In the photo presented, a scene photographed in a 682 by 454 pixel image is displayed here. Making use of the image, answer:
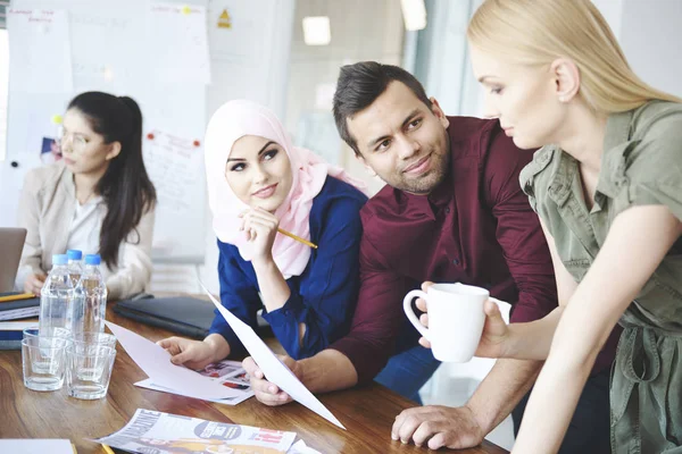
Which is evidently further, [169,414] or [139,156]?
[139,156]

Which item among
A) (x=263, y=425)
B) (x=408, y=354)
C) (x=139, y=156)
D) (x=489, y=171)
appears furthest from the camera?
(x=139, y=156)

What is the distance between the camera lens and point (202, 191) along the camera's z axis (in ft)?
12.3

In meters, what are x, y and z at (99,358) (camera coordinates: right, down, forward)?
(-0.41, 0.22, 1.20)

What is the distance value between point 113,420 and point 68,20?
2881 mm

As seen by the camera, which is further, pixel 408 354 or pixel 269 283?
pixel 408 354

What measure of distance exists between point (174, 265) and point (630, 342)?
2947 millimetres

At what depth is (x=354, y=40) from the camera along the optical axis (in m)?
4.05

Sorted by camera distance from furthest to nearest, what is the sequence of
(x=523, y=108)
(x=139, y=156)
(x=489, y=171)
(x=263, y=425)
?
(x=139, y=156)
(x=489, y=171)
(x=263, y=425)
(x=523, y=108)

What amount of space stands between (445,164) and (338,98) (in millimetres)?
281

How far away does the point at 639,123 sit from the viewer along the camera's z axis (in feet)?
2.97

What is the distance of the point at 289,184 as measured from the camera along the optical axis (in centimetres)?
171

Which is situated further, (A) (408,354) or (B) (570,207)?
(A) (408,354)

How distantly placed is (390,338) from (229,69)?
2.61 metres

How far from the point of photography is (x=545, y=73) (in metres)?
0.91

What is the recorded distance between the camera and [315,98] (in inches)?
159

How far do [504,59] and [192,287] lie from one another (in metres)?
3.05

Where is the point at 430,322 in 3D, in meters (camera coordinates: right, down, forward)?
(0.12, 0.12, 0.93)

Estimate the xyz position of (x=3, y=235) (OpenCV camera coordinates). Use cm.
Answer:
(-99, 3, 210)

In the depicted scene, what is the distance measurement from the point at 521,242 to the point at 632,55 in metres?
2.22

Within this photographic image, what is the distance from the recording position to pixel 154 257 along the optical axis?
3.70 metres

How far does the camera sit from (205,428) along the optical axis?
3.50 feet

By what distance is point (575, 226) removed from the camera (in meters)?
1.04
